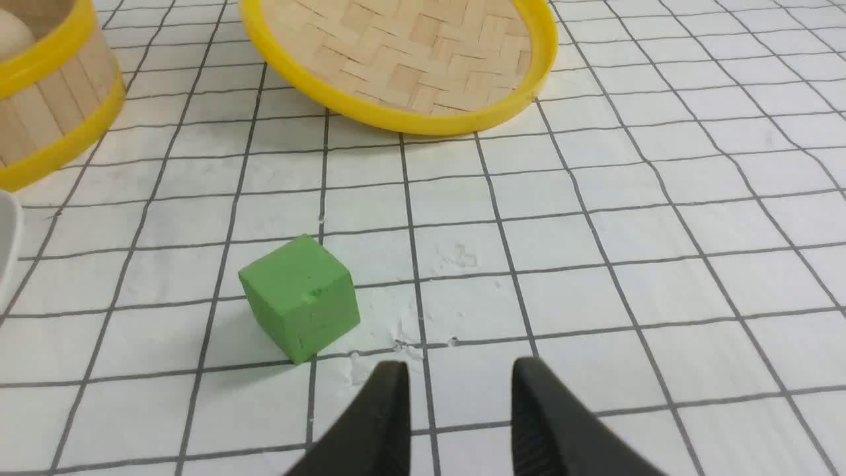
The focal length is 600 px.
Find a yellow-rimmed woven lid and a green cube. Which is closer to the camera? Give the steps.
Yellow-rimmed woven lid: pixel (403, 53), depth ≈ 41.8 cm
Green cube: pixel (301, 298), depth ≈ 23.8 cm
Comparison: 23.8 < 41.8
Answer: green cube
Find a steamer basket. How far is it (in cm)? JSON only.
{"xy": [60, 99], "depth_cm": 35.7}
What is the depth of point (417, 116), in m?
0.364
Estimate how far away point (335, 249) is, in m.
0.309
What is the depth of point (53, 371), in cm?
25.8
